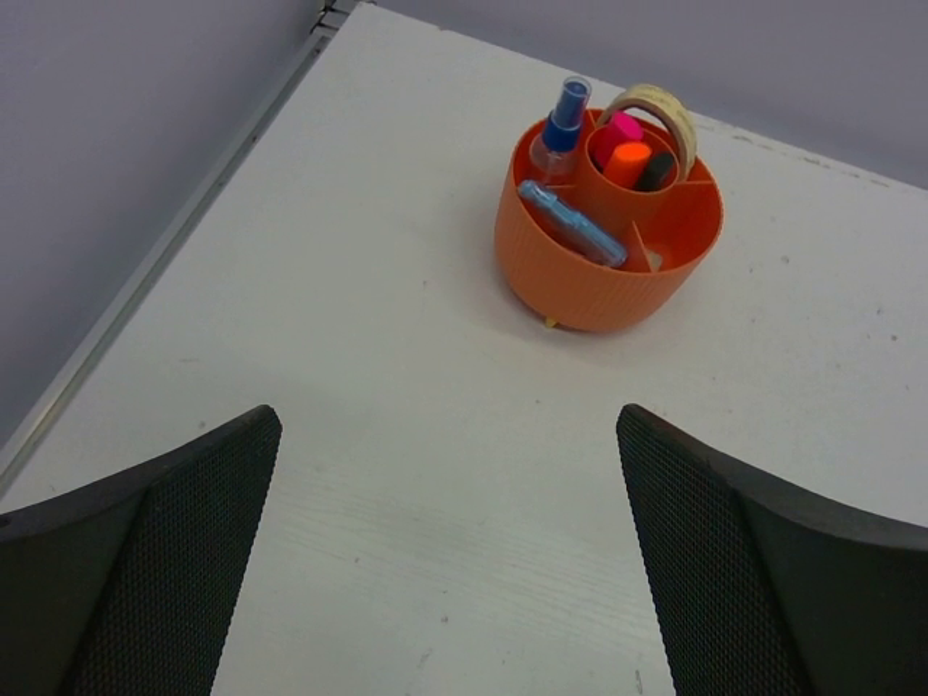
What is the distance between the camera and the pink highlighter seen at <624, 129>, in cm?
=> 34.6 cm
quick check: the orange highlighter seen at <630, 158> left or right of the tool tip
=> right
How much further along its pointing direction must the tool tip go to reach the level of the orange highlighter seen at <630, 158>, in cm?
=> 22.7 cm
